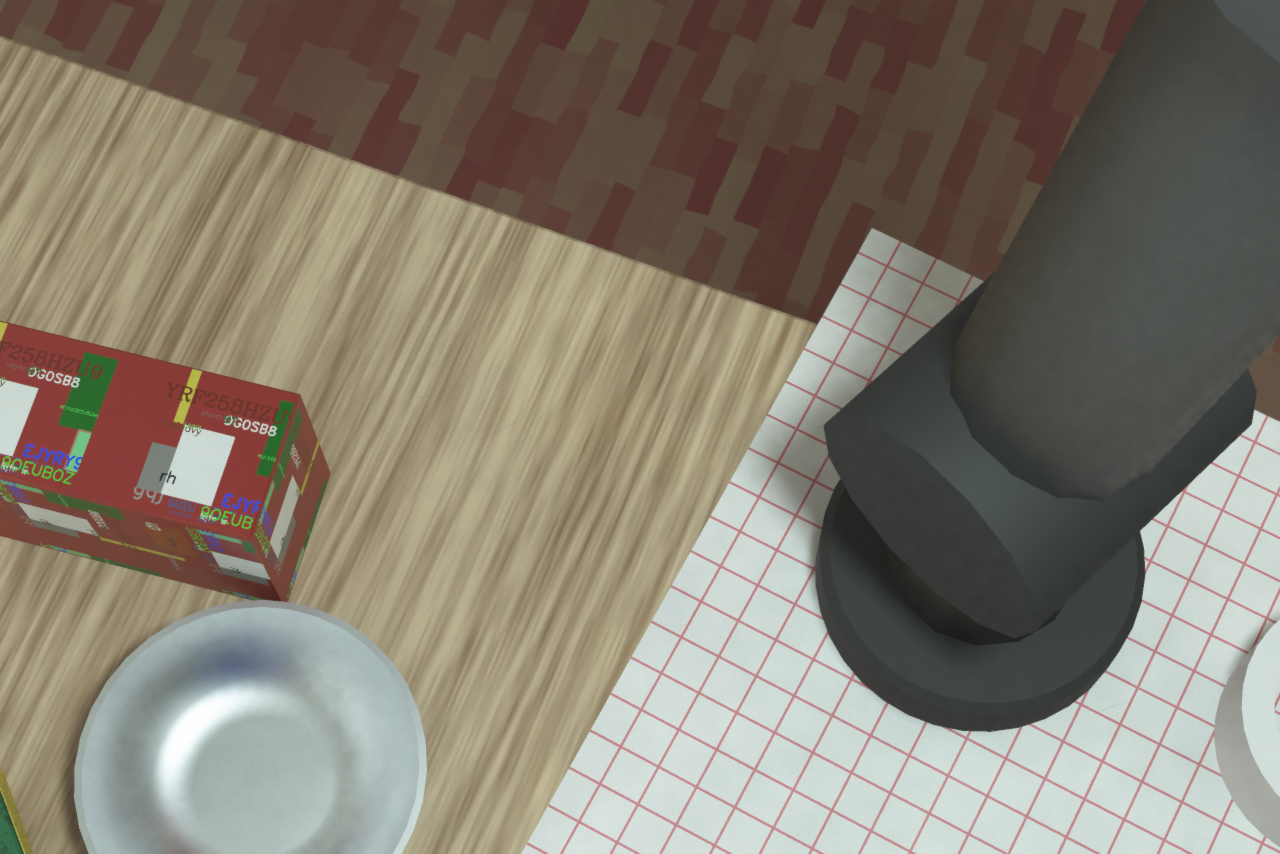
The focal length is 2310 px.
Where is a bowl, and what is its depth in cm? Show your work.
Position in the image: (252, 741)
Endpoints: (84, 727), (421, 727)
Apparent size = 421 - 84 = 337 px
Physical size: about 13.4 cm
Distance from the camera = focal length * physical size / apparent size = 2310 * 13.4 / 337 = 91.9 cm
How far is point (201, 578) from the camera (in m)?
0.96
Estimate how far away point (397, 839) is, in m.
0.90
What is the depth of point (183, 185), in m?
1.04
